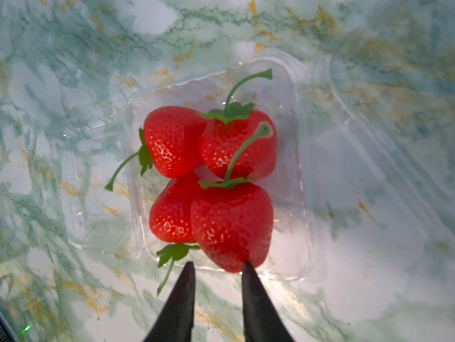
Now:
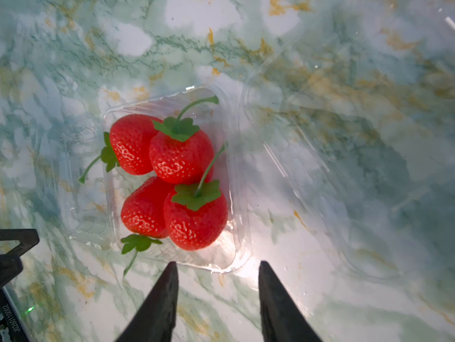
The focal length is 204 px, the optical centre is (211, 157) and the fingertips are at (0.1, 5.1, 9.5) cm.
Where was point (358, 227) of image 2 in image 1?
[440, 216]
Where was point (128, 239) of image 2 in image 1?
[164, 250]
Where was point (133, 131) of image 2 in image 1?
[174, 126]
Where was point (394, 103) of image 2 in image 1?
out of view
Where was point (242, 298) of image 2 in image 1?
[294, 304]
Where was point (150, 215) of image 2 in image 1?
[181, 218]
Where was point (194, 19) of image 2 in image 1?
out of view
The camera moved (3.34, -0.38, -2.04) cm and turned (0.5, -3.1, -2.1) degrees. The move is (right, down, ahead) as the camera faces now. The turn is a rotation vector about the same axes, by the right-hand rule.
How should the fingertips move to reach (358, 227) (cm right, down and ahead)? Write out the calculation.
In image 1: (440, 216)
Lens distortion: small
Without the rotation = (440, 216) rotated by (-0.5, 3.1, 2.1) degrees = (465, 231)
Parallax in x = 465 − 358 = 107 px
Pixels from centre = 465 − 211 = 254 px
Depth = (focal length × move right − pixels from centre × move ahead) / parallax = (204 × 3.34 − 254 × (-2.04)) / 107 = (681.36 − (-518.16)) / 107 = 1199.52 / 107 = 11.2 cm
Right of the camera ≈ 8.0 cm
Down from the camera ≈ 3.6 cm
From the fingertips = (right, down, depth) − fingertips = (8.0, 3.6, 11.2) − (0.1, 5.1, 9.5) = (7.9, -1.5, 1.7) cm
Would the fingertips close on that exact spot? no
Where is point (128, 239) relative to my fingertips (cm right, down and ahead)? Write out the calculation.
In image 1: (164, 250)
Lens distortion: small
Without the rotation = (164, 250) rotated by (-0.5, 3.1, 2.1) degrees = (172, 250)
Parallax in x = 172 − 128 = 44 px
Pixels from centre = 172 − 211 = -39 px
Depth = (focal length × move right − pixels from centre × move ahead) / parallax = (204 × 3.34 − (-39) × (-2.04)) / 44 = (681.36 − 79.56) / 44 = 601.8 / 44 = 13.7 cm
Right of the camera ≈ -5.6 cm
Down from the camera ≈ 5.2 cm
From the fingertips = (right, down, depth) − fingertips = (-5.6, 5.2, 13.7) − (0.1, 5.1, 9.5) = (-5.7, 0.1, 4.2) cm
Would the fingertips close on that exact spot? no
